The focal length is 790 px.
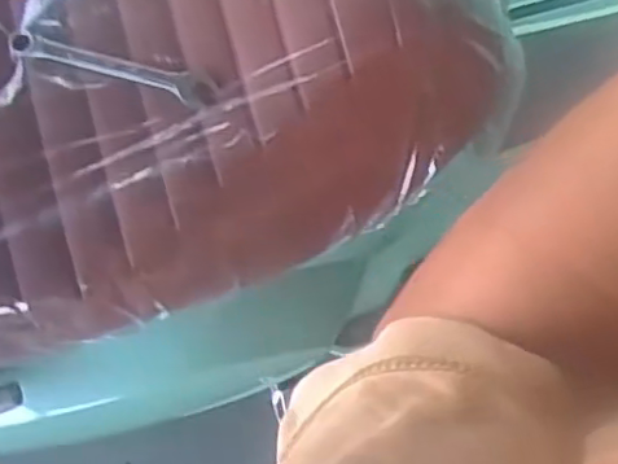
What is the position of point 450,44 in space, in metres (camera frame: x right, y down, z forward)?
(0.096, -0.128, 0.537)

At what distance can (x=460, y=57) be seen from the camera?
0.545 meters

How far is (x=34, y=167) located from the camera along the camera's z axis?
522 mm

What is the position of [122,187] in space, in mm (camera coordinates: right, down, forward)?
(-121, -29, 520)

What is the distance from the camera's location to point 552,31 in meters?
0.883

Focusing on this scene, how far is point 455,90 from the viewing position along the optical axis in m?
0.560

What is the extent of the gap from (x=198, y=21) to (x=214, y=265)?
0.165 m

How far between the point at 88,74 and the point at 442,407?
0.416m

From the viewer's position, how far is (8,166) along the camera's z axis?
1.707 feet

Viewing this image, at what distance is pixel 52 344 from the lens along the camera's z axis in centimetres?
55.6

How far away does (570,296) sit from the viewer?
21.1 centimetres

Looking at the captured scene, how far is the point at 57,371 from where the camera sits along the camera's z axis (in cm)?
60.6

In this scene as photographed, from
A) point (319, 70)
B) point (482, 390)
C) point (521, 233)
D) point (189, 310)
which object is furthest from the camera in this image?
point (189, 310)

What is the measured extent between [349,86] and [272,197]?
0.303ft

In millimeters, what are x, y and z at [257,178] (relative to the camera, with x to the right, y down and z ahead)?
(-35, -36, 539)

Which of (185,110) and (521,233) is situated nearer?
(521,233)

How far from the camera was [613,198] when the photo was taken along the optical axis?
210mm

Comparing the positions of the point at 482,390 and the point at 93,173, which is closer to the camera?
the point at 482,390

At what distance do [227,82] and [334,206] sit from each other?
0.387ft

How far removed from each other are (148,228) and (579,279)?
14.38 inches

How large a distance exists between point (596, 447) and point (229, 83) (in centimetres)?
31.6

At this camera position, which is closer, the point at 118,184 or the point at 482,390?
the point at 482,390

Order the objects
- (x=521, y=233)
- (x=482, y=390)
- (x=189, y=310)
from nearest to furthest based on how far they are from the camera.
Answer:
(x=482, y=390) → (x=521, y=233) → (x=189, y=310)
